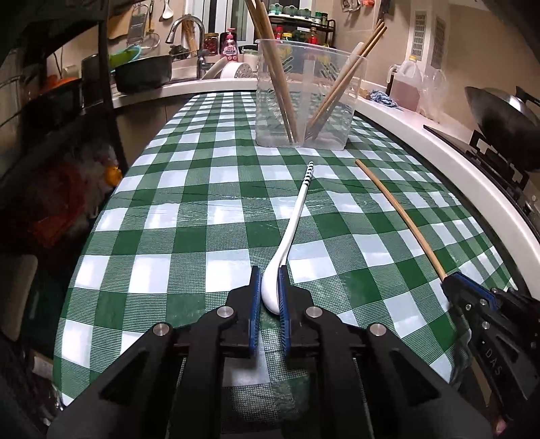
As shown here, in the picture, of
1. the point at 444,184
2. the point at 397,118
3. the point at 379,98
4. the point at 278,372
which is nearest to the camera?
the point at 278,372

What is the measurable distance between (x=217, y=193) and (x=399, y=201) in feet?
0.665

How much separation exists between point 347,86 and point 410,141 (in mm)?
200

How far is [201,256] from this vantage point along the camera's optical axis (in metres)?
0.141

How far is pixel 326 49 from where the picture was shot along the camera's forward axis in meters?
0.187

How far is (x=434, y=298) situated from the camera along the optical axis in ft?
0.395

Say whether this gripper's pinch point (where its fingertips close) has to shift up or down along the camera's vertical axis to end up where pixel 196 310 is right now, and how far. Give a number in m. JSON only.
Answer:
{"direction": "down", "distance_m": 0.020}

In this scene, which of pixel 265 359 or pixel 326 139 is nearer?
pixel 265 359

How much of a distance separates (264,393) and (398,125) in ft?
1.586

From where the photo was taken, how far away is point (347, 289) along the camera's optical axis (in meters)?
0.127

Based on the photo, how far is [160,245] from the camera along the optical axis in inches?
5.65

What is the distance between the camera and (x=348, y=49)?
29.02 inches

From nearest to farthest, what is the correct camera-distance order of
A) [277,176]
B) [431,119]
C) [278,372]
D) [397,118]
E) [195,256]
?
[278,372] < [195,256] < [277,176] < [397,118] < [431,119]

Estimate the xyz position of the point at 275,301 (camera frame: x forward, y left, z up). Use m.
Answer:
(0.115, -0.003, -0.048)

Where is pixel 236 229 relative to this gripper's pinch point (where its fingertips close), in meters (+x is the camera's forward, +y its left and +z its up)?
(0.032, 0.027, 0.027)

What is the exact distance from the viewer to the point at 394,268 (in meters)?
0.142

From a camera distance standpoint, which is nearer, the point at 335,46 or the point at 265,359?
the point at 265,359

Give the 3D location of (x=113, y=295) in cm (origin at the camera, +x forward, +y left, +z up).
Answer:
(10.6, 10.8, -5.3)

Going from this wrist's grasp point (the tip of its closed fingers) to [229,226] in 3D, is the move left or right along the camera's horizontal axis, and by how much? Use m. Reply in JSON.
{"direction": "left", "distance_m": 0.033}

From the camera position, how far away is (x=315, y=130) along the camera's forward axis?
0.899 feet

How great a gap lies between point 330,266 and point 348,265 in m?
0.014

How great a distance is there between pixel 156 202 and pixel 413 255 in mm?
245

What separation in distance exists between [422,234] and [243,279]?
182 millimetres

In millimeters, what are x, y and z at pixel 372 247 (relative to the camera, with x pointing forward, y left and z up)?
(157, -85, -23)

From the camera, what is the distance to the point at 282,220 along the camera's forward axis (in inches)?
6.85

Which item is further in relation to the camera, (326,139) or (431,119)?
(431,119)

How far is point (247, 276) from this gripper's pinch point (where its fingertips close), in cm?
1.5
